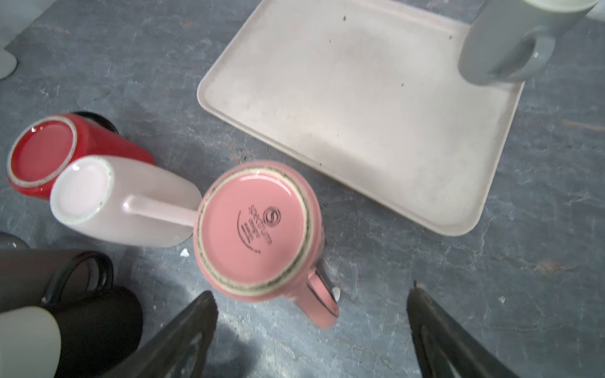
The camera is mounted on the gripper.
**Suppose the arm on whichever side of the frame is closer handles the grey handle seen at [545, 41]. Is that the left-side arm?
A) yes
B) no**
B)

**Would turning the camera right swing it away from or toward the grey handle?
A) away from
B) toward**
B)

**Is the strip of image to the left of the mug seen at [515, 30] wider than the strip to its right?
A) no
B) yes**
B)

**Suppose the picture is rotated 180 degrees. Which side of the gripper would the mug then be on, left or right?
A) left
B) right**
A)

